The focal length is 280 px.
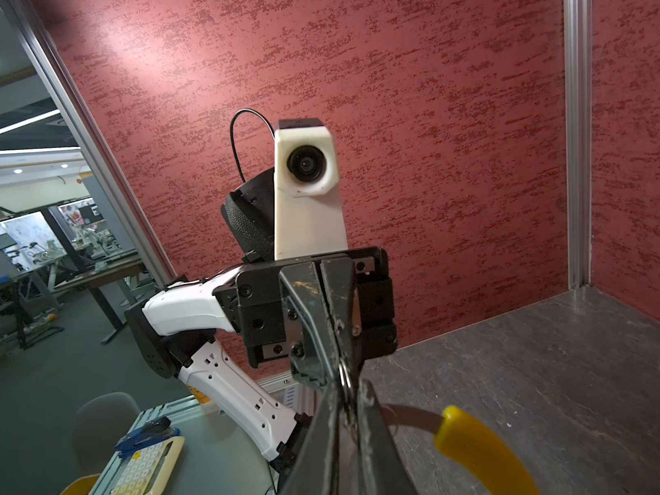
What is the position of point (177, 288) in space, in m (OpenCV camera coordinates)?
(-0.215, 0.055, 0.410)

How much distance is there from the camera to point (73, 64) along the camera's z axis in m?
0.55

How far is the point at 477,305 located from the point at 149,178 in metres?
0.88

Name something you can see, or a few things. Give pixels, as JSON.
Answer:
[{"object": "yellow sleeve", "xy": [480, 450]}]

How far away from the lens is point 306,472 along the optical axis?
0.200ft

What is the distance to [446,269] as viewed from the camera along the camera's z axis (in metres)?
0.73

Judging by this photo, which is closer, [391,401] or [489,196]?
[391,401]

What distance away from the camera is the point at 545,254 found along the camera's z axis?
2.395 feet

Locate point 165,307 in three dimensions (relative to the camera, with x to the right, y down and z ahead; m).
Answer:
(-0.222, 0.076, 0.393)

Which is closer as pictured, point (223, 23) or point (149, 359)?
point (149, 359)

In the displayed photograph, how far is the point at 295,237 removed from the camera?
7.16 inches

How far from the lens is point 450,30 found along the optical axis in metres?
0.55

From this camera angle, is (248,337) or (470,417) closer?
(470,417)

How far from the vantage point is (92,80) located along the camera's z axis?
1.845ft

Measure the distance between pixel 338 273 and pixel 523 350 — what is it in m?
0.66

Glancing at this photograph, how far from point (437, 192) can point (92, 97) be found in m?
0.76

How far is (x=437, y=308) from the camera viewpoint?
2.513ft

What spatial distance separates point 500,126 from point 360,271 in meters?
0.63
